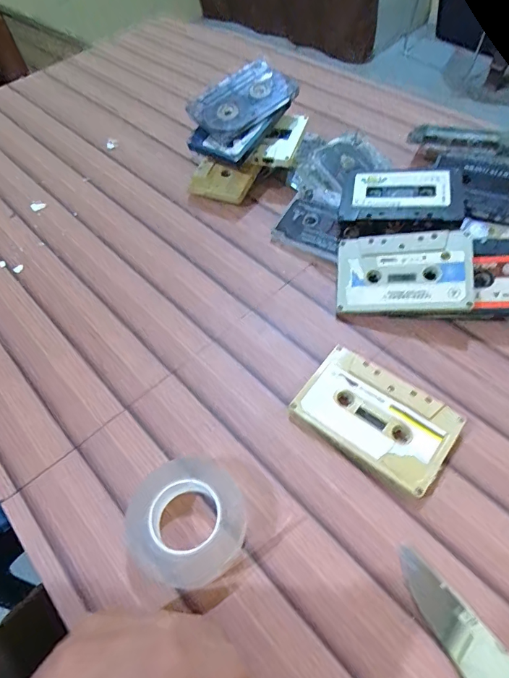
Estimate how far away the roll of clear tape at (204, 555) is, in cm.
25.2
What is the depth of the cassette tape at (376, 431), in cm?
28.6
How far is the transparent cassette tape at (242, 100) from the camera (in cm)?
42.5
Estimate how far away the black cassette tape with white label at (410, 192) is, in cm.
36.8
